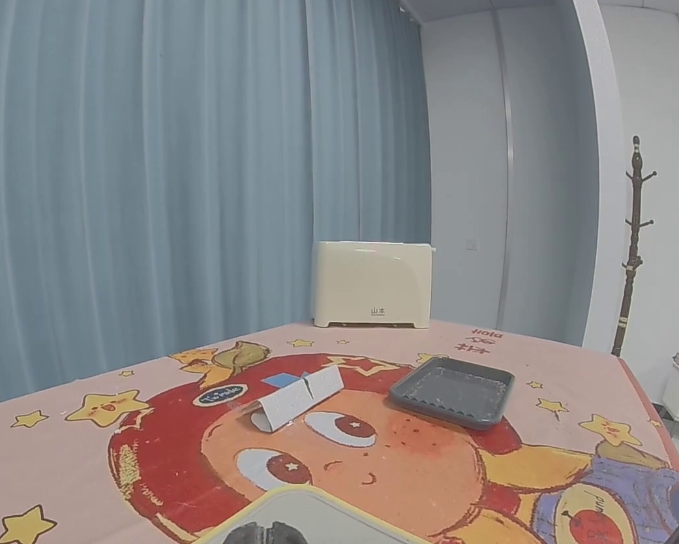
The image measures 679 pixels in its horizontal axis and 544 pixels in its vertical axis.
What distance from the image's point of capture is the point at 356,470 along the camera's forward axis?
0.208 meters

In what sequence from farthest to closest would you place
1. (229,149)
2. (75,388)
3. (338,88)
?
(338,88) > (229,149) > (75,388)

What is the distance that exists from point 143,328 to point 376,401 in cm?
80.4

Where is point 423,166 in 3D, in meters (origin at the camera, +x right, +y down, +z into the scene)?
(0.655, -0.813, 2.702)

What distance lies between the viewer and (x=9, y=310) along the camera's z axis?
1.777ft

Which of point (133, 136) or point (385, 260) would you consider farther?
point (133, 136)

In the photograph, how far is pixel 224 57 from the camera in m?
1.090

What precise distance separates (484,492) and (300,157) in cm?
142.0

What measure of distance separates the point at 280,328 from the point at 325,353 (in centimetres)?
16.5

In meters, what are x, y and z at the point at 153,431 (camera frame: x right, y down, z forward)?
(-0.149, 0.126, 0.226)

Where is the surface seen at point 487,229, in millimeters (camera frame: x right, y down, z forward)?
(1136, -353, 2663)

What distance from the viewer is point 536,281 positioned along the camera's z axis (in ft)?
8.160

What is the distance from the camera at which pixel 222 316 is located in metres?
1.139

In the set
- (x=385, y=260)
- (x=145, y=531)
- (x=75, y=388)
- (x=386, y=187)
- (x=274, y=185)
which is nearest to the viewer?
(x=145, y=531)

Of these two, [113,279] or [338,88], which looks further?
[338,88]

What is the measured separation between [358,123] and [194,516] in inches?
76.58

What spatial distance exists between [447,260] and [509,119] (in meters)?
1.189

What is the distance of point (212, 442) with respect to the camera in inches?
8.77

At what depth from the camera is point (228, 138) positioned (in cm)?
113.2

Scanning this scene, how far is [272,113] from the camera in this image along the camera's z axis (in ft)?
4.241

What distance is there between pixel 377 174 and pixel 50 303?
1.782 m

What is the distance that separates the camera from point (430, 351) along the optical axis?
51.2cm
